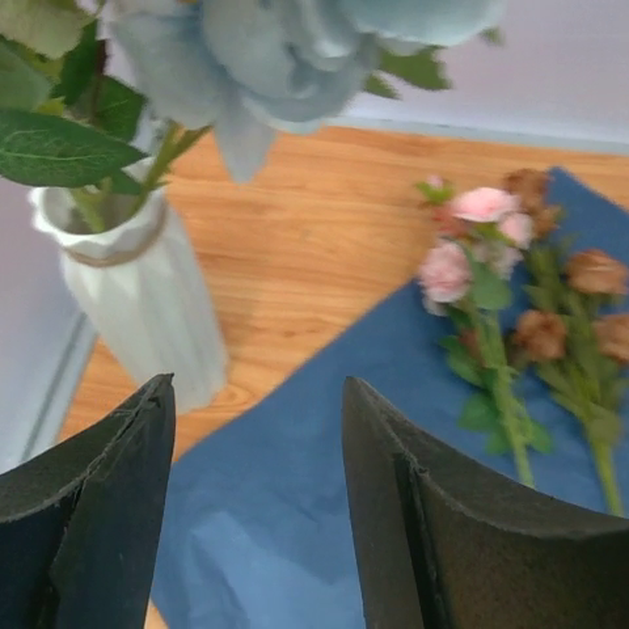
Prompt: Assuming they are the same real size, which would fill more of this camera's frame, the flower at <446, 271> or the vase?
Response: The vase

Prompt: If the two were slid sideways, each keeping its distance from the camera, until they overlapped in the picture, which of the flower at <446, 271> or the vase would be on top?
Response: The vase

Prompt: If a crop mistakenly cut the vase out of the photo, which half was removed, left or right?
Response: Left

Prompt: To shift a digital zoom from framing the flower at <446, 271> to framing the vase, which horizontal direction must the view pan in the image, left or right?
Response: Left

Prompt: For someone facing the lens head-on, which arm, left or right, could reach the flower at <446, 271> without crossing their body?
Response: Left

